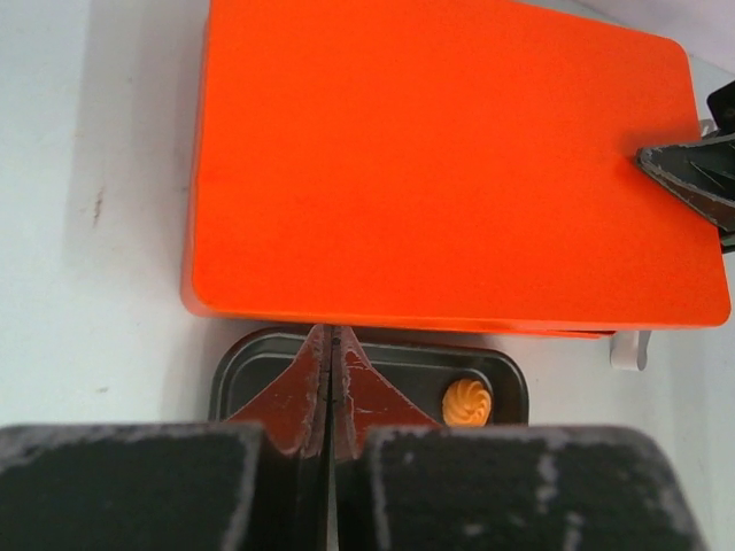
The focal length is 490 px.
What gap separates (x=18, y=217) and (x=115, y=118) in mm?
76

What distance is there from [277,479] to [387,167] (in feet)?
0.749

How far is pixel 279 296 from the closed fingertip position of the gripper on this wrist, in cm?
8.4

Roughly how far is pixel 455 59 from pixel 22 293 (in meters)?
0.267

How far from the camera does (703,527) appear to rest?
51.7cm

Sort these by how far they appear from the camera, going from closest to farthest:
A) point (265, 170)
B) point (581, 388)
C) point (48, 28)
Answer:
point (265, 170)
point (48, 28)
point (581, 388)

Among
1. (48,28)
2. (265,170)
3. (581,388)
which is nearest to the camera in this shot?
(265,170)

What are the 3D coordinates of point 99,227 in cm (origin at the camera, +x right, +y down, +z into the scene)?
(-14.8, -2.6, 26.3)

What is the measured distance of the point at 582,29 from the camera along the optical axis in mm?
321

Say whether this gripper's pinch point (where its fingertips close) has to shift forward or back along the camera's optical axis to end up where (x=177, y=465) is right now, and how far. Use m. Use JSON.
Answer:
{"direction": "back", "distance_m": 0.118}

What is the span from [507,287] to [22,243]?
0.256 m

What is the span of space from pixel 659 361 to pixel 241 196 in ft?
1.525

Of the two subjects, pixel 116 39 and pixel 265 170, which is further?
pixel 116 39

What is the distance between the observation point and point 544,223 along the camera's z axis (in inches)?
11.19

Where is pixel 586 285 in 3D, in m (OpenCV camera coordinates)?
(0.124, 0.006, 0.287)

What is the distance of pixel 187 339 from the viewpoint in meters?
0.281

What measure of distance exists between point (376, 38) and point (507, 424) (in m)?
0.285

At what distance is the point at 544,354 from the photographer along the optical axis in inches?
16.85

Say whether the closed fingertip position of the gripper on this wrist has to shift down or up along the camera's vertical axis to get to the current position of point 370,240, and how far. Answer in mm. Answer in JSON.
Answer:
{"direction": "up", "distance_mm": 36}

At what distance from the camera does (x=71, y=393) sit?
0.248m

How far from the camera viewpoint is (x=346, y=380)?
97 millimetres

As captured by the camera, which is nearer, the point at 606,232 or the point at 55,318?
the point at 55,318

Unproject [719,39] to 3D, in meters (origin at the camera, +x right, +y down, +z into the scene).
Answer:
(0.395, -0.266, 0.577)

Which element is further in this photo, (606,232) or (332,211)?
(606,232)

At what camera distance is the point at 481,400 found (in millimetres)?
370

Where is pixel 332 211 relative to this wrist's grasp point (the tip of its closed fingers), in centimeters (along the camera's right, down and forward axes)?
(-0.7, -5.0, 9.4)

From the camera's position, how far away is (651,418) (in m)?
0.493
